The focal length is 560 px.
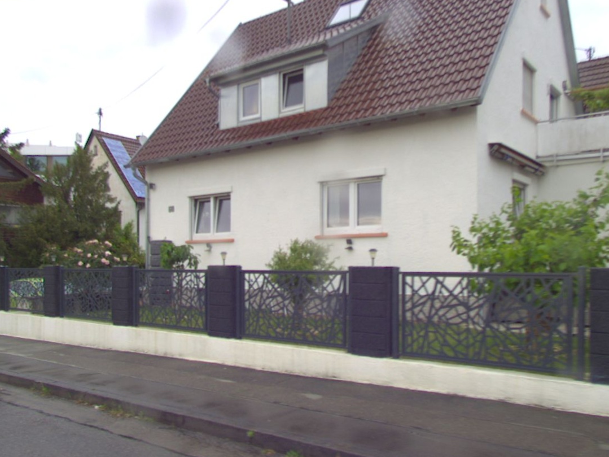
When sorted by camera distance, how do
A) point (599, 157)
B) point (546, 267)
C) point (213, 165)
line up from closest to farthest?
point (546, 267), point (599, 157), point (213, 165)

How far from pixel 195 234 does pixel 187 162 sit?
6.36 feet

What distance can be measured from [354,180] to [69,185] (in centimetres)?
2226

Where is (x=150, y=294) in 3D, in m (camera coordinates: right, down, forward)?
(-2.77, 1.14, 9.97)

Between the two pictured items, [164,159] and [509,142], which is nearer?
[509,142]

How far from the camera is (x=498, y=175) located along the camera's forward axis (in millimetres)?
11409

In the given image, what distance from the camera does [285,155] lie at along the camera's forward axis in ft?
43.8

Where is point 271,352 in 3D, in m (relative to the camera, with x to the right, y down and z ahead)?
(-0.48, 1.72, 7.92)

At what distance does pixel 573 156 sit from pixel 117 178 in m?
30.9

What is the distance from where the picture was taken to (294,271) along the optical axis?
9.52 m

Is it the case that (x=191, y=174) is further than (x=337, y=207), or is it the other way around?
(x=191, y=174)

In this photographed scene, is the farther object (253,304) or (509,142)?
(509,142)

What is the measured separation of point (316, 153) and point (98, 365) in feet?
20.9

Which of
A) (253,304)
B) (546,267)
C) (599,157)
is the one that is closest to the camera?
(546,267)

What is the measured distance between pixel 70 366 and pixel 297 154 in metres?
6.68

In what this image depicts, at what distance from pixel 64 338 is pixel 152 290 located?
3116 millimetres

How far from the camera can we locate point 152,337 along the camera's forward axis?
9.69 metres

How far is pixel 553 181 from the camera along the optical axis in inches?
529

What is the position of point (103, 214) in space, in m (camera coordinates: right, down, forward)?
(-10.76, -0.70, 29.87)

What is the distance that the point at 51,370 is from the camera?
11968 mm

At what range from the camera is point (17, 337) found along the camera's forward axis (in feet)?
42.4

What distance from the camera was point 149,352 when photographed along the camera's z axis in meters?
9.73

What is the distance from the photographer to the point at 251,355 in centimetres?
814
